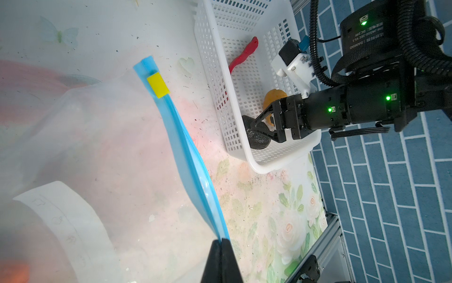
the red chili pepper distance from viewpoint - 40 centimetres
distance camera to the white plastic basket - 38 centimetres
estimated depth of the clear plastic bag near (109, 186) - 24 centimetres
